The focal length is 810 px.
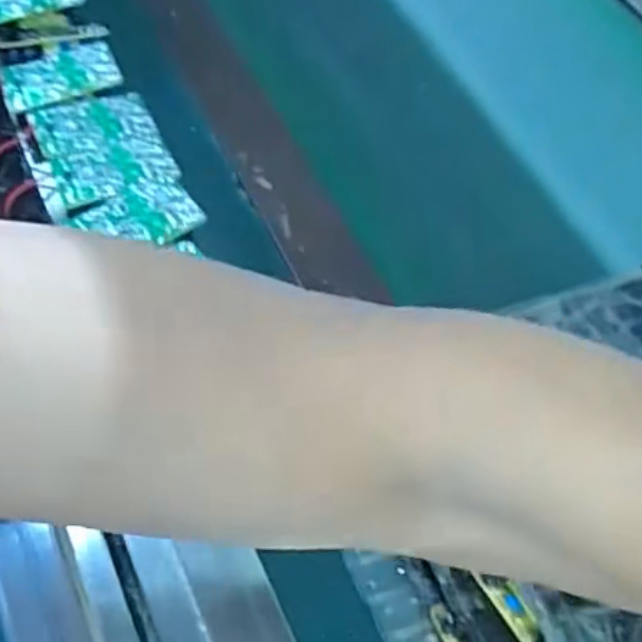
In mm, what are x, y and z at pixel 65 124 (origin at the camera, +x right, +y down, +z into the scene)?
(-139, -105, 440)

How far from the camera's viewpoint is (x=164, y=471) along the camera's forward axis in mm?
183

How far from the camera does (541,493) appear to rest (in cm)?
20.2

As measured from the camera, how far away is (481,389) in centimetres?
20.7

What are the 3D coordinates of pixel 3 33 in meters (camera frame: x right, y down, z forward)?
(-0.181, -0.161, 0.464)

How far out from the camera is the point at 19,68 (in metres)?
0.458

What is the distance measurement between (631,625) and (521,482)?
0.515 feet

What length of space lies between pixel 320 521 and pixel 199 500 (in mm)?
32

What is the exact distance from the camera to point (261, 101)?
65.5cm

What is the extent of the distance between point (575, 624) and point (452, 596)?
0.173ft

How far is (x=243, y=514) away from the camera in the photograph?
7.63 inches

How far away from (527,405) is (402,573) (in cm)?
20.8

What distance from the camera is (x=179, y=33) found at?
64.6cm

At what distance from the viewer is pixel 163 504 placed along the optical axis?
188mm

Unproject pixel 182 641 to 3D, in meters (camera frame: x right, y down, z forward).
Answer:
(-0.060, 0.140, 0.333)

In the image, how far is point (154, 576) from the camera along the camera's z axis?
332mm
